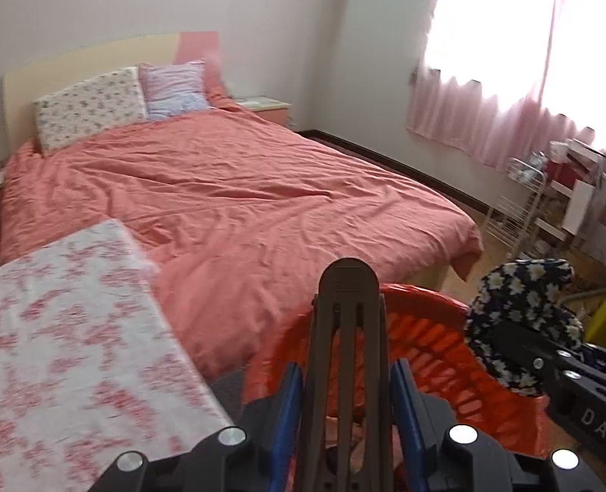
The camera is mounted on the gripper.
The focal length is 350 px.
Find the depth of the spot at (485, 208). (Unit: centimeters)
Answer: 223.3 centimeters
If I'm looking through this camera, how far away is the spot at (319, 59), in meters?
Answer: 2.847 meters
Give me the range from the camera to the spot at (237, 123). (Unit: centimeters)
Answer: 180.3 centimeters
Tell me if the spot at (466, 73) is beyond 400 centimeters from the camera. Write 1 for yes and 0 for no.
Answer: 0
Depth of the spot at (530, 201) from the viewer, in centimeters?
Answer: 182.8 centimeters
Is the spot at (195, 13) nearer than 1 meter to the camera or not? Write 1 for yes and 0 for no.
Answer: 0
